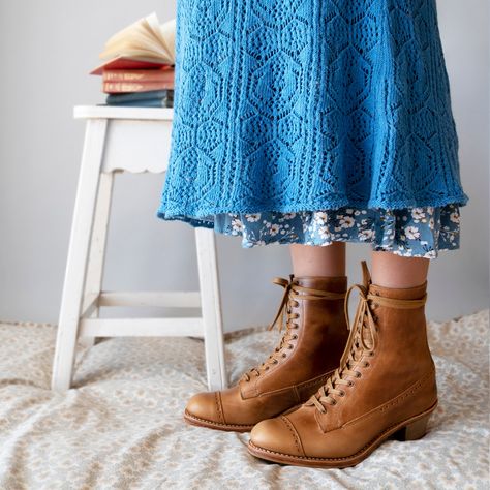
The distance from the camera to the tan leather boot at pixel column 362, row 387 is 4.2 feet.
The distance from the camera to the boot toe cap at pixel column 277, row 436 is 4.1 feet.
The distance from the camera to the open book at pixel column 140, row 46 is 5.2 feet.
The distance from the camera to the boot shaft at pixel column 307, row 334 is 4.5 feet.
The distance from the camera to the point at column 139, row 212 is 6.7 feet.
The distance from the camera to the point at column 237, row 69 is 4.0 feet.
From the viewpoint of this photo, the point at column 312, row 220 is 4.1 feet away.
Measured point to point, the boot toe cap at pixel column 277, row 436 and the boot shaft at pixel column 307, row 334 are 0.6 feet apart.
